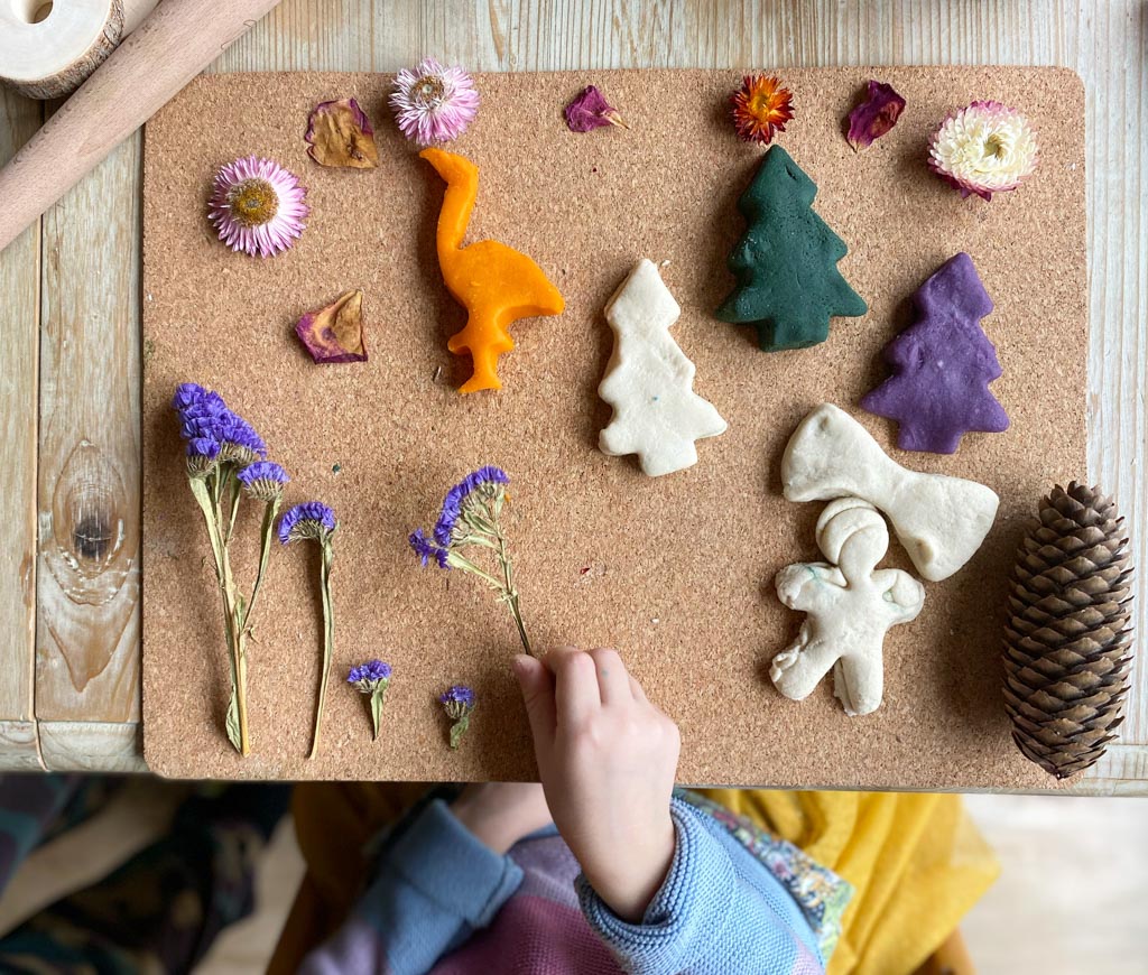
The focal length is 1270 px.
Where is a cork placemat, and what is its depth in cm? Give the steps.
Pixel: (551, 426)
Edge pixels: (150, 474), (1081, 371)
Size in the image = √((1081 − 150)² + (474 − 371)²) = 937 px
True size ≈ 40.6 cm
Distance = focal length × true size / size in the image = 1270 × 40.6 / 937 = 55.0 cm
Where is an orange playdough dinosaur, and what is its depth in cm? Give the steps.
Pixel: (483, 276)
Edge pixels: (448, 154), (499, 388)
Size in the image = √((499 − 448)² + (388 − 154)²) = 239 px
True size ≈ 10.2 cm
Distance = focal length × true size / size in the image = 1270 × 10.2 / 239 = 54.2 cm
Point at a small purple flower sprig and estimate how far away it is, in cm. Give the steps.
Pixel: (220, 503)
Edge pixels: (212, 390), (247, 751)
Size in the image = √((247 − 212)² + (751 − 390)²) = 363 px
True size ≈ 15.2 cm
Distance = focal length × true size / size in the image = 1270 × 15.2 / 363 = 53.2 cm
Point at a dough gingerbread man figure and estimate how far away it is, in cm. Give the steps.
Pixel: (845, 607)
Edge pixels: (845, 712), (861, 500)
Size in the image = √((861 − 845)² + (712 − 500)²) = 213 px
True size ≈ 9.0 cm
Distance = focal length × true size / size in the image = 1270 × 9.0 / 213 = 53.7 cm
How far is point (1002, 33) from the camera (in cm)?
55.2
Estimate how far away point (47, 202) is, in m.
0.550
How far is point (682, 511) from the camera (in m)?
0.552
